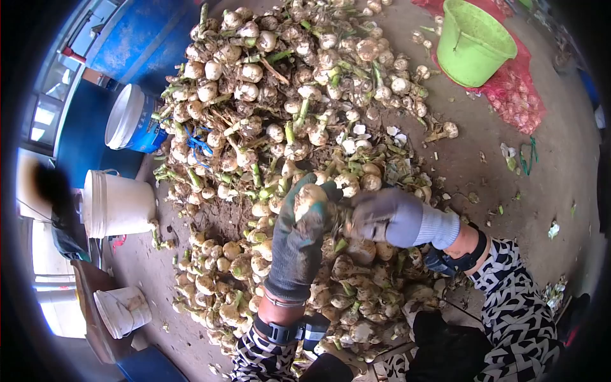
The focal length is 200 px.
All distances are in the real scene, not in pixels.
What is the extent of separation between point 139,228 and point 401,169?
109.8 centimetres

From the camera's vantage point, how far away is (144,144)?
1.916ft

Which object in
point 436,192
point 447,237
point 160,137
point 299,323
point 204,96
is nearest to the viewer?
point 447,237

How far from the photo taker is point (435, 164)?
0.50 meters

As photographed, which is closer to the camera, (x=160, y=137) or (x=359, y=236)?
(x=359, y=236)

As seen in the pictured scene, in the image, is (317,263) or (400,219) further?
(317,263)

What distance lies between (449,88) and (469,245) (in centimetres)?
56.5

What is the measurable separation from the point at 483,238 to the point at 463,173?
35.9cm

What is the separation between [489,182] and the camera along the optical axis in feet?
1.49

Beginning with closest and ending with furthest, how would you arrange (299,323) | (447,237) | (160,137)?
(447,237) < (299,323) < (160,137)

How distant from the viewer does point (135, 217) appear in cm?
61.5

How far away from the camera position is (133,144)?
1.750ft

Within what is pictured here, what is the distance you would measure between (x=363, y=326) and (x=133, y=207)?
3.284 ft

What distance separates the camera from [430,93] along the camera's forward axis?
20.27 inches

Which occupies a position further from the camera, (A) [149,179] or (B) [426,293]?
(A) [149,179]

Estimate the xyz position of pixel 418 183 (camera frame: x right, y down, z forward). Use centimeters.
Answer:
(27.3, -1.3, 46.6)

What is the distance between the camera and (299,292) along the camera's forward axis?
0.809 feet

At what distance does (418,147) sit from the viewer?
512mm

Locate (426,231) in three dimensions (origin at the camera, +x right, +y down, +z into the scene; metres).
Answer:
(0.138, 0.054, 0.210)

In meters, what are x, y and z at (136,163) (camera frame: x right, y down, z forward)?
(-0.991, -0.134, 0.743)

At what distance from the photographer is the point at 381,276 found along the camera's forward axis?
352 millimetres

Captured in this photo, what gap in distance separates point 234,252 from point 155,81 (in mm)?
830

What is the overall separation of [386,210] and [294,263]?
0.13m
